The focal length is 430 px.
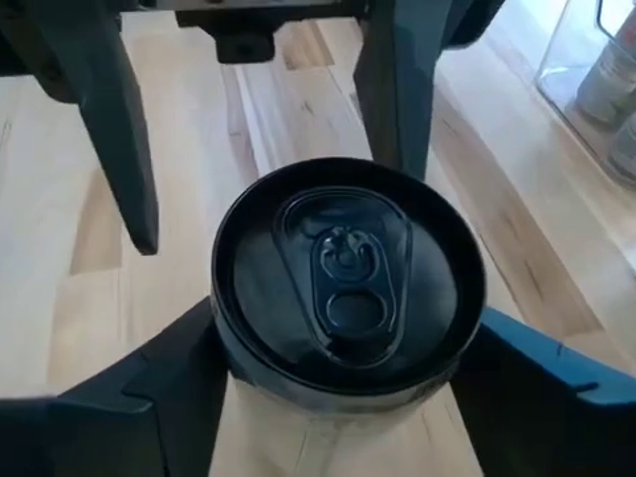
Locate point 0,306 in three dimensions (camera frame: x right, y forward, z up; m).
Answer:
(-0.180, 0.235, -0.039)

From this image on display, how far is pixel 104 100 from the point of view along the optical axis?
0.337 feet

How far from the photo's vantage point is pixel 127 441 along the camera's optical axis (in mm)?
51

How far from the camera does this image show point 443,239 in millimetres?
93

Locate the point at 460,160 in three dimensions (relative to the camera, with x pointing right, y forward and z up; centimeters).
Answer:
(10.5, 32.4, 5.7)

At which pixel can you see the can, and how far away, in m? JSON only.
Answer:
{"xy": [349, 276], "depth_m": 0.084}

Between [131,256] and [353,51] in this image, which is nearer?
[131,256]

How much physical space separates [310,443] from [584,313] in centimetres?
23.2

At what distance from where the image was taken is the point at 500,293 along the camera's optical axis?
264mm

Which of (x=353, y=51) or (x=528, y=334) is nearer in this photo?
(x=528, y=334)

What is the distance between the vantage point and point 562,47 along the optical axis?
0.359 meters

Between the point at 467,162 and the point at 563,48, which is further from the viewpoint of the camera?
the point at 563,48

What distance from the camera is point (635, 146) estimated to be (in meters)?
0.306

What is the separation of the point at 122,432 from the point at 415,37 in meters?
0.116

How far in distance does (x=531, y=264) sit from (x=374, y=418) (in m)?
0.233

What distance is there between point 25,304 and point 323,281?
0.754ft

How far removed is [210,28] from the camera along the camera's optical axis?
14.6cm

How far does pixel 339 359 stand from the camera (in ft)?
0.249
